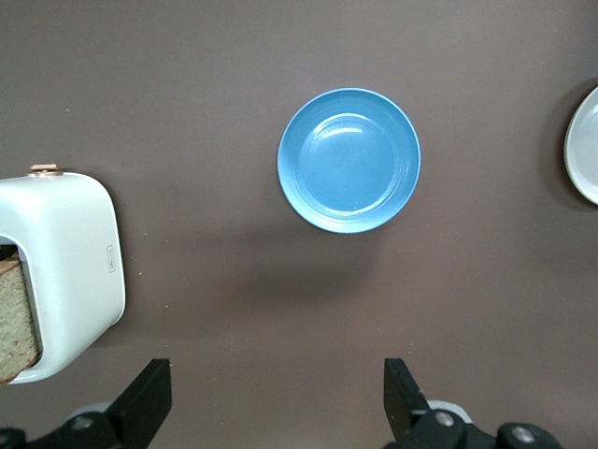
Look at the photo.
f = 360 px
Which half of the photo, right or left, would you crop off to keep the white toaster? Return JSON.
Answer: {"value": "right"}
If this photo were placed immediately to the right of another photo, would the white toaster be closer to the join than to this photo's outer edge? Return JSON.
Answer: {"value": "yes"}
